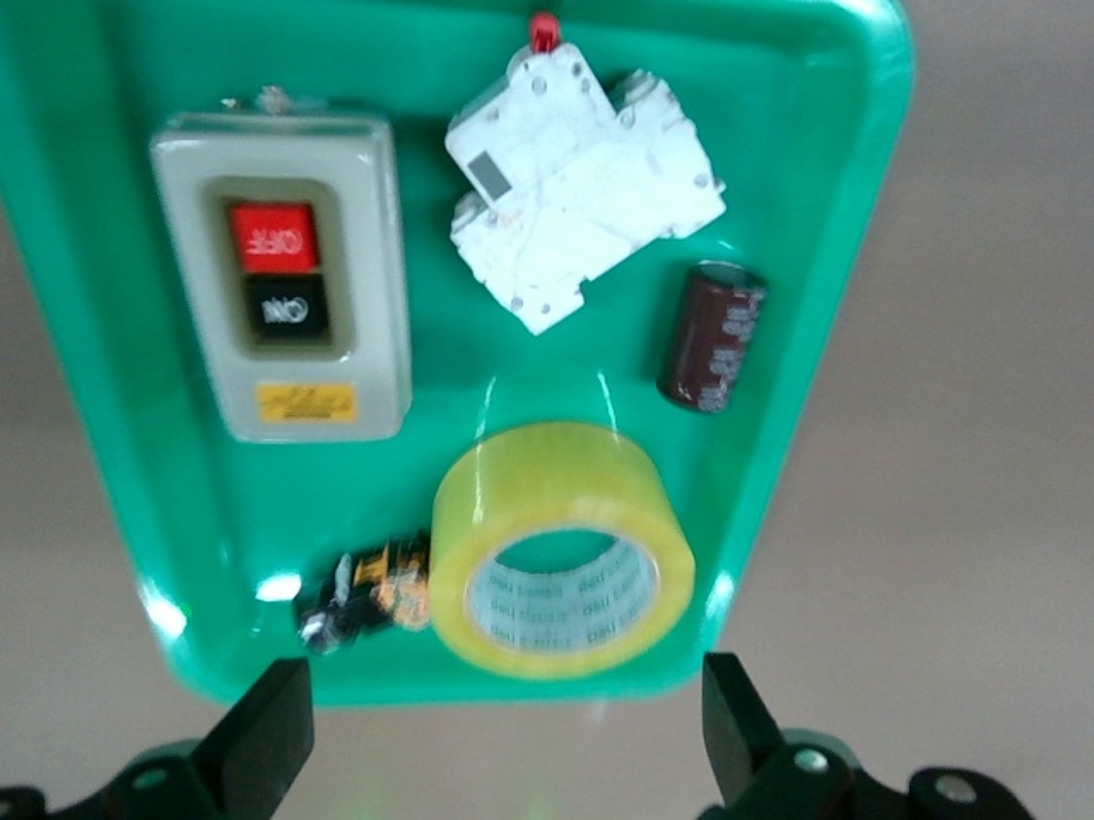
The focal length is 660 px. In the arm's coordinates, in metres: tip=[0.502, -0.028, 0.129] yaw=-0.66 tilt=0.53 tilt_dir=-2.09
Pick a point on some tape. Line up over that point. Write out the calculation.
Tape: pixel (559, 562)
Going straight down, the gripper lands at: (498, 383)
Offset right in the picture ≈ 0.024 m
Offset up in the picture ≈ -0.107 m
Picture right, in the arm's axes = (cos(yaw), sin(yaw)) = (cos(-0.66), sin(-0.66)) = (0.790, -0.613)
Picture up, in the arm's axes = (-sin(yaw), cos(yaw)) = (0.613, 0.790)
Move = offset right · picture right + offset up · picture up = 0.024 · (0.790, -0.613) + (-0.107) · (0.613, 0.790) = (-0.047, -0.099) m
Goal = tip + move = (0.502, -0.028) + (-0.047, -0.099) = (0.455, -0.127) m
Distance to move = √((-0.047)² + (-0.099)²) = 0.110 m
Lined up before the move (within 0.02 m)? 0.110 ≥ 0.02, so no
